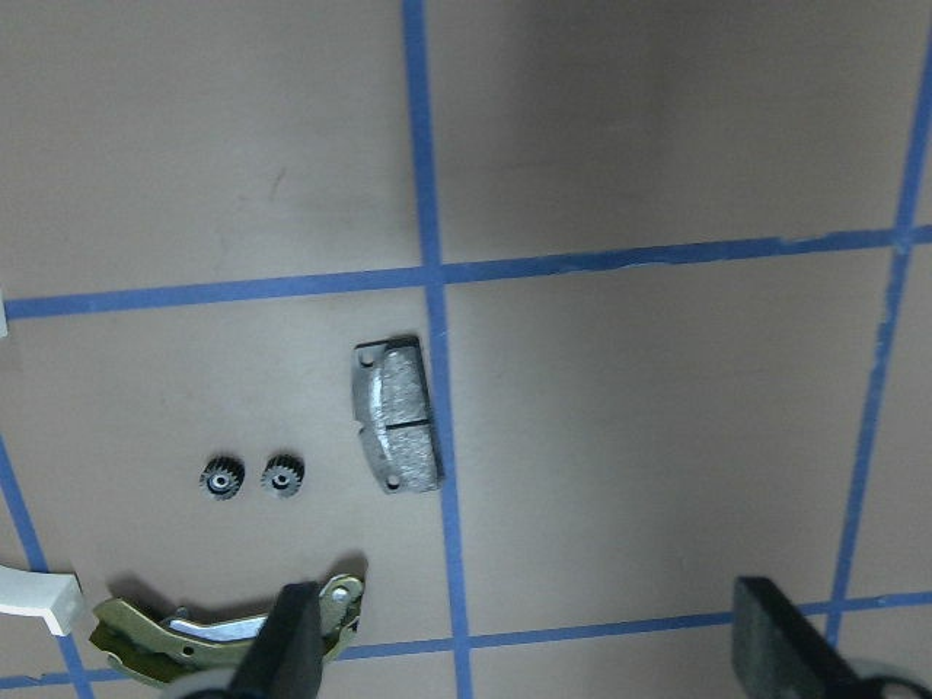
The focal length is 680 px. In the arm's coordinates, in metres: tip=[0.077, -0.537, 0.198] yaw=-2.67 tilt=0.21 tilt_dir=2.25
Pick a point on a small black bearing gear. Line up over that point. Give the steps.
Small black bearing gear: at (222, 479)
Where the gripper would land: (477, 338)
Offset right in the image ~ -0.144 m
Offset up in the image ~ -0.075 m
Image right, in the arm's axes = (cos(yaw), sin(yaw)) = (cos(-2.67), sin(-2.67)) = (-0.891, -0.454)
Image up, in the arm's axes = (-sin(yaw), cos(yaw)) = (0.454, -0.891)
Move = offset right * image right + offset up * image up = -0.144 * (-0.891, -0.454) + (-0.075) * (0.454, -0.891) = (0.094, 0.132) m
Target = tip + move = (0.077, -0.537) + (0.094, 0.132) = (0.171, -0.405) m
Length of the move = sqrt(0.094**2 + 0.132**2) = 0.162 m
Lined up before moving (within 0.02 m)? 0.162 >= 0.02, so no
